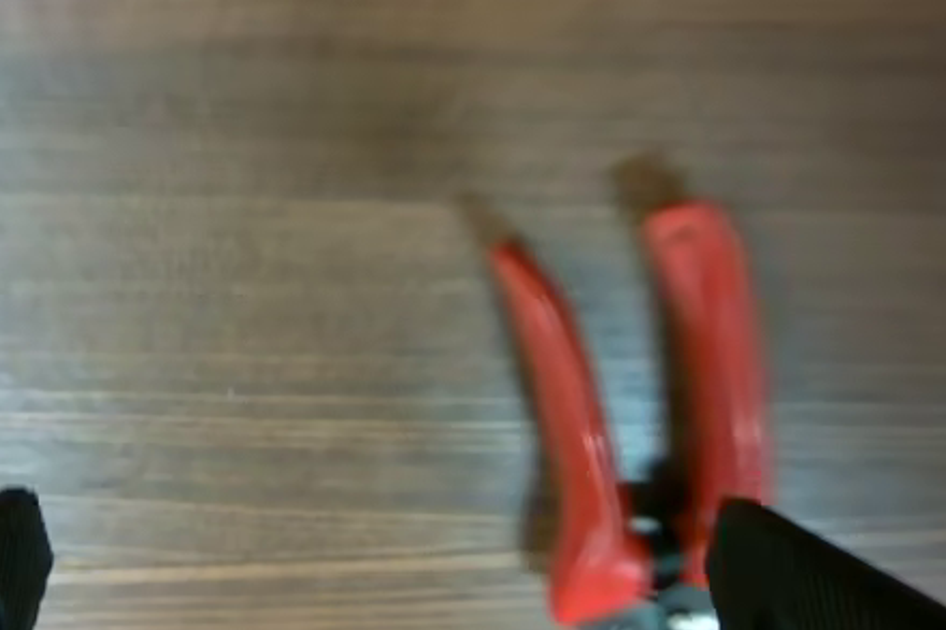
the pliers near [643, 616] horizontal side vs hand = right
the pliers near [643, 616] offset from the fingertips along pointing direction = 42 mm
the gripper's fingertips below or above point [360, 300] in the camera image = below
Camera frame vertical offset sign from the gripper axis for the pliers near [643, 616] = down
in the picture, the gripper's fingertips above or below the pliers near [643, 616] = above
